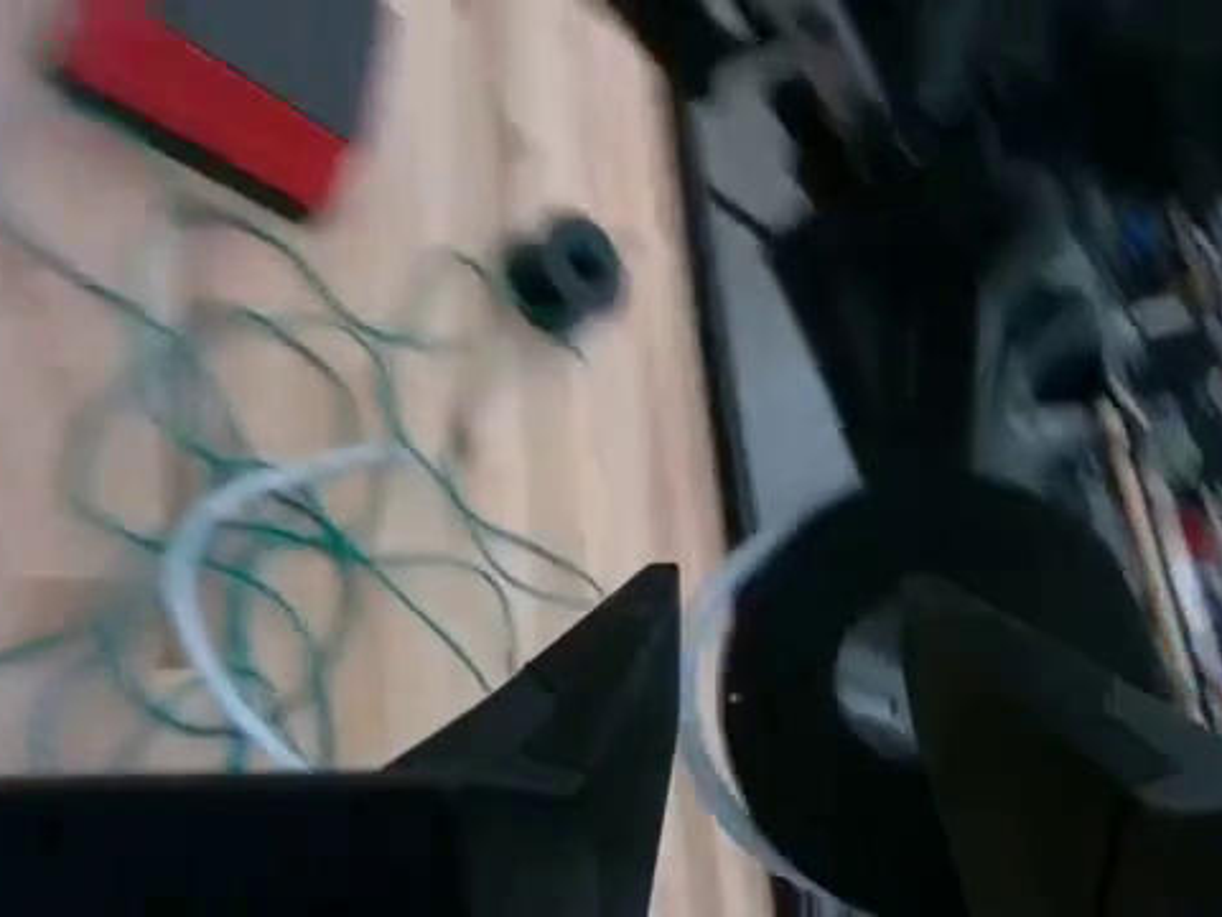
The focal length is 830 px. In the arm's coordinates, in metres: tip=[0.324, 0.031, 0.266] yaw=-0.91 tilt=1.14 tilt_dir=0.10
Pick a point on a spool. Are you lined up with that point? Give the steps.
Spool: at (798, 643)
Where the gripper would land, going straight down: (107, 793)
Error right in the picture ~ 0.026 m
Error up in the picture ~ 0.005 m
Picture right, in the arm's axes = (cos(yaw), sin(yaw)) = (cos(-0.91), sin(-0.91)) = (0.614, -0.790)
Picture up, in the arm's axes = (-sin(yaw), cos(yaw)) = (0.790, 0.614)
Move = error right * picture right + error up * picture up = 0.026 * (0.614, -0.790) + 0.005 * (0.790, 0.614) = (0.020, -0.017) m
New position = tip + move = (0.324, 0.031) + (0.020, -0.017) = (0.344, 0.014) m
Length of the move = sqrt(0.020**2 + (-0.017)**2) = 0.026 m
Lined up (within 0.02 m)? 0.026 >= 0.02, so no
